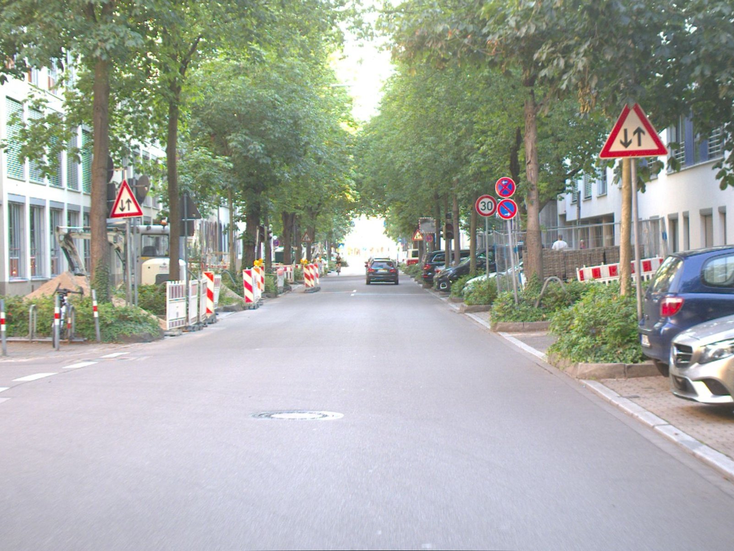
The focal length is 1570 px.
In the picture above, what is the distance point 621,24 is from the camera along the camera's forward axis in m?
17.8

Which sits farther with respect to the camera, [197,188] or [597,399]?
[197,188]

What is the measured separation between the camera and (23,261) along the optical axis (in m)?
47.9

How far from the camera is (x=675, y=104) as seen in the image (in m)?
19.0

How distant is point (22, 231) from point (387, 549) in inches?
1625

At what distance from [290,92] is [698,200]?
15.4m

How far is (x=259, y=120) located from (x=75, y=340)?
29221mm

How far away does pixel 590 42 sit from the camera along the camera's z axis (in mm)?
18556

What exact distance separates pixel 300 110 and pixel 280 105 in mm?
2831

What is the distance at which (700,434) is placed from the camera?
13256mm

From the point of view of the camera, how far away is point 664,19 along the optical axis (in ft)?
59.5

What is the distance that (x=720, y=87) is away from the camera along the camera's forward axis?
61.8 feet

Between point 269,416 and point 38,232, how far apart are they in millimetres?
37565

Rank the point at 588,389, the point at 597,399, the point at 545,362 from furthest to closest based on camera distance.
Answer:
the point at 545,362
the point at 588,389
the point at 597,399

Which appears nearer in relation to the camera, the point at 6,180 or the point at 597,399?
the point at 597,399

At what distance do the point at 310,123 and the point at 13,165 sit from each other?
37.7 feet

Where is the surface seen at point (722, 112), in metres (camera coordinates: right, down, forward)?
(4.92, -2.24, 21.73)

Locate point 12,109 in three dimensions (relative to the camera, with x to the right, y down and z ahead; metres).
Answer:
(-10.71, -4.98, 47.44)

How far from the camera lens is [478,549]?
8.09 meters

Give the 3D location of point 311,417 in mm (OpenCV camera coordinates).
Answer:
(-503, 1273, 14256)

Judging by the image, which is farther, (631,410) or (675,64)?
(675,64)

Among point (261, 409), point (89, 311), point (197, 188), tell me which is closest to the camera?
point (261, 409)

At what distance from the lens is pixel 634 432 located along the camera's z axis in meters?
13.5
